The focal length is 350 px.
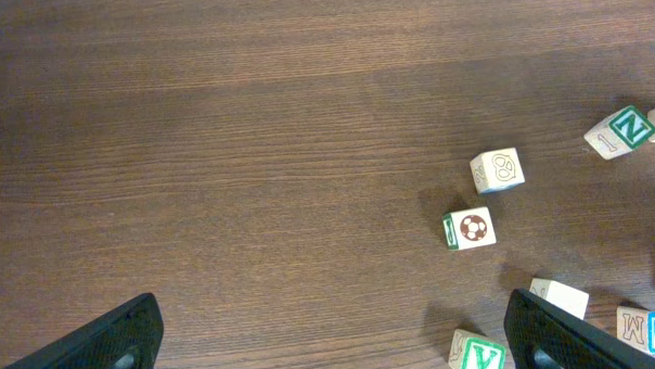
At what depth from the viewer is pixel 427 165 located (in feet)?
1.06

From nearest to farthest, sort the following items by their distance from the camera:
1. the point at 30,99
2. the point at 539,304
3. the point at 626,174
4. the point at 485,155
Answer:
the point at 539,304 → the point at 485,155 → the point at 626,174 → the point at 30,99

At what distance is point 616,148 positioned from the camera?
0.971 feet

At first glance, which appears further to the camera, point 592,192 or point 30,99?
point 30,99

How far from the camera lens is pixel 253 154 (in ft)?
1.09

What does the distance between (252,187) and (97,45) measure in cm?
22.8

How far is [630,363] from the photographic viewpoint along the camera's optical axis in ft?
0.20

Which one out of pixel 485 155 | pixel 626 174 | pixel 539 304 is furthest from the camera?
pixel 626 174

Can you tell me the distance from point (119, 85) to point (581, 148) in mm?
450

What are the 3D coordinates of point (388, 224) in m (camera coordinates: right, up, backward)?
(0.055, -0.035, -0.313)

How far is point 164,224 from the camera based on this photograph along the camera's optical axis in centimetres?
32.4

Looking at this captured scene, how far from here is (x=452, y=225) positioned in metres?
0.28

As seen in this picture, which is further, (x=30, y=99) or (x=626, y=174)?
(x=30, y=99)

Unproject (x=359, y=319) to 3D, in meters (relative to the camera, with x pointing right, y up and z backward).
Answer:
(0.027, -0.115, -0.297)

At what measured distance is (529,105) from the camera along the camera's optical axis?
1.078 feet

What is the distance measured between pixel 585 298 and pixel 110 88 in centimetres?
46.4

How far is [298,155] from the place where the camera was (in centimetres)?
33.1

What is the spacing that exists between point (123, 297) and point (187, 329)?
0.213ft

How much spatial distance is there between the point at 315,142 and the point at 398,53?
0.12m

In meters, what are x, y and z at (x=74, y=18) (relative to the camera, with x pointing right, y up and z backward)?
(-0.268, 0.175, -0.376)

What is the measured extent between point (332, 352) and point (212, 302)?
11.2 cm

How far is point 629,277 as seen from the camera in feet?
0.96

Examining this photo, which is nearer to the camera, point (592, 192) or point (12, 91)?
point (592, 192)
